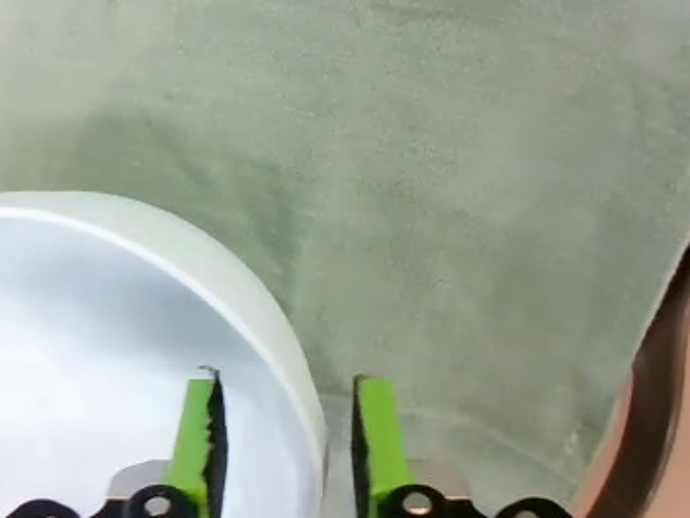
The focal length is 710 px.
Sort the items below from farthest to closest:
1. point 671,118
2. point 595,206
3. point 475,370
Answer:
point 475,370, point 595,206, point 671,118

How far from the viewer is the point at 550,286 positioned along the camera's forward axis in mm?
168

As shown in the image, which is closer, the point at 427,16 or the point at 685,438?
the point at 427,16

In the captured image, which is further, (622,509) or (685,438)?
(685,438)

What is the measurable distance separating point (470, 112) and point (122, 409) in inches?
4.30

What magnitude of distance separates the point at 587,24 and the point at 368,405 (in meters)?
0.091

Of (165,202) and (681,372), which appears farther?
(165,202)

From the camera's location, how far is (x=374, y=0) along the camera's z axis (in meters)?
0.145

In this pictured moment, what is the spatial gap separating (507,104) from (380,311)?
0.197ft

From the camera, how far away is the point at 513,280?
169mm

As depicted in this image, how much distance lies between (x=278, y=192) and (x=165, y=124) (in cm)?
3.2

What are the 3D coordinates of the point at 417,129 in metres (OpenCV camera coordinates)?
(0.016, -0.029, 0.156)

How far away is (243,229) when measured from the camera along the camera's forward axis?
0.564 ft

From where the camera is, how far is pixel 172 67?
156mm

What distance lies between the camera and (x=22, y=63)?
0.523ft

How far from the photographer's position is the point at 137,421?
0.551 feet

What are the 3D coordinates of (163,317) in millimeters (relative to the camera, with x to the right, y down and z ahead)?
(-41, 14, 158)

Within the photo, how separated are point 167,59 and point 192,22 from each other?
11 mm

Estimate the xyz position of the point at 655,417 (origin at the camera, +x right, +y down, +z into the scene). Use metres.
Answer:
(0.072, 0.037, 0.151)

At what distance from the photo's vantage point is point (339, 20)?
147 mm

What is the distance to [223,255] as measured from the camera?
0.136m

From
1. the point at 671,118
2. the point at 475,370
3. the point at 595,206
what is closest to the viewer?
the point at 671,118

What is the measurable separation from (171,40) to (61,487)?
0.115 metres
